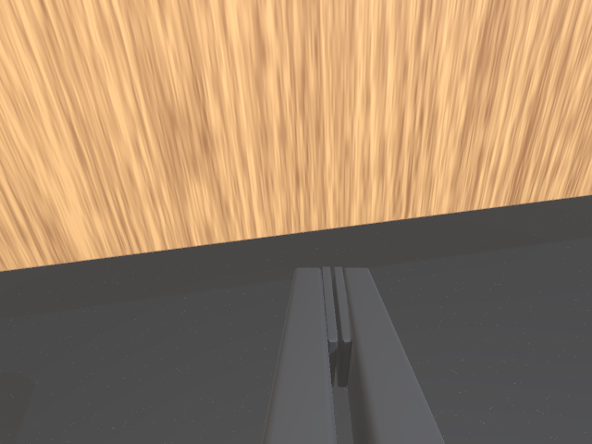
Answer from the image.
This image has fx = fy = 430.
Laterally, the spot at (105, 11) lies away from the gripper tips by 9.5 centimetres to the left.
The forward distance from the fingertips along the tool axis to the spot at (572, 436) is 12.8 centimetres.
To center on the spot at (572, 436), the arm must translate right.
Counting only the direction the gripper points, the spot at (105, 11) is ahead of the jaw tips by 13.2 centimetres.
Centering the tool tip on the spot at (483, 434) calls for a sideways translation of 16.7 centimetres to the right.
